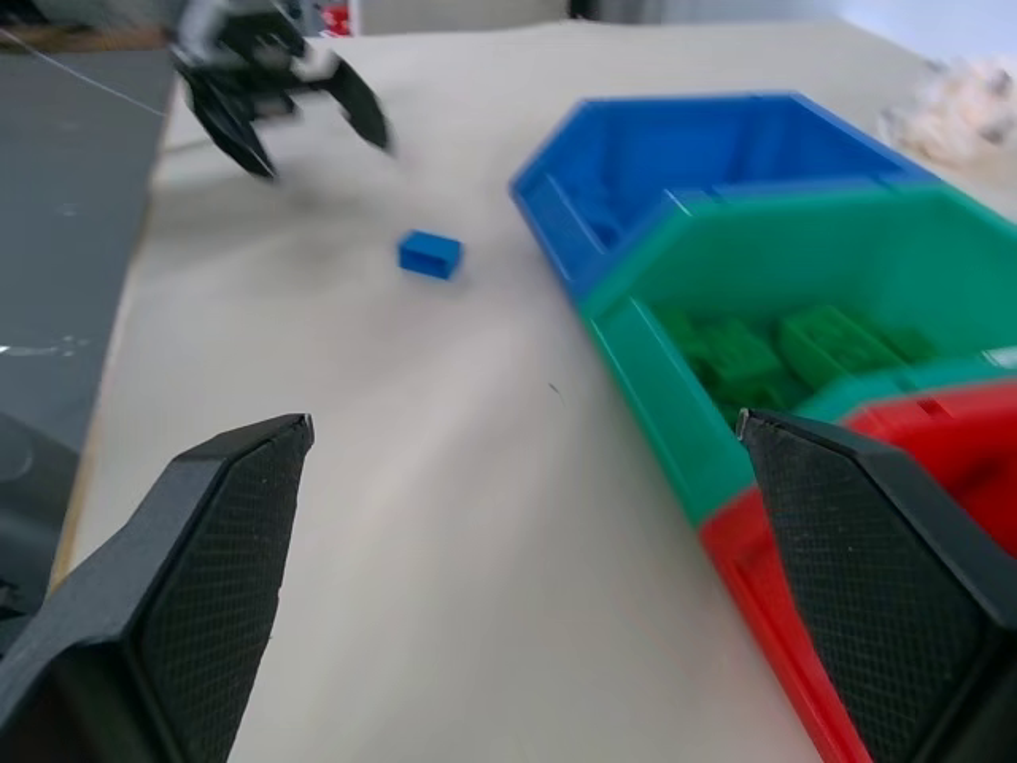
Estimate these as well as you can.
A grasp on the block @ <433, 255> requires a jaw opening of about 22 mm.
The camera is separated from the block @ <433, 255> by 334 mm.
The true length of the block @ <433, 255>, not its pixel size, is 33 mm.
